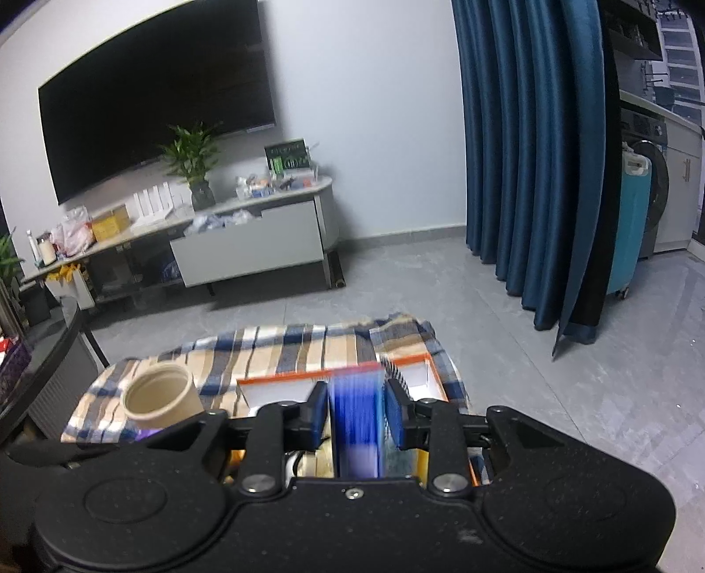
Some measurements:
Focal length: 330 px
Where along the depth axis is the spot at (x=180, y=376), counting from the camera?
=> 0.32 metres
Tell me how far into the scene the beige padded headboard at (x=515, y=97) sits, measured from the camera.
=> beige padded headboard not visible
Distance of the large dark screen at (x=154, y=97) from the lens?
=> 1.14 metres
